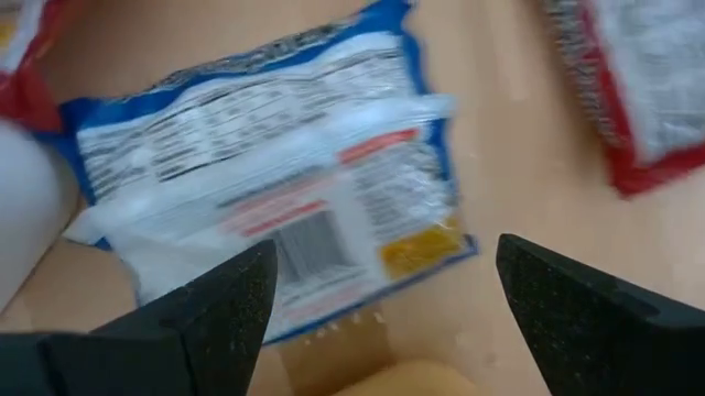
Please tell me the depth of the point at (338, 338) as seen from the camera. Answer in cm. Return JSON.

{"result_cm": 15.9}

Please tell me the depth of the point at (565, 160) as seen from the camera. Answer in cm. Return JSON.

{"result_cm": 16.7}

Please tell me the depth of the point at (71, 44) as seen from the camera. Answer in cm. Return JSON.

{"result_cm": 14.6}

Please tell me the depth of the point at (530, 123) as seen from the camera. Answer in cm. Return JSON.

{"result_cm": 16.5}

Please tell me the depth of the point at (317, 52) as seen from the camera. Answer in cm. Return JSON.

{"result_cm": 13.5}

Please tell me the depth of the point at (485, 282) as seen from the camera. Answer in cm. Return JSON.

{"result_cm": 16.5}

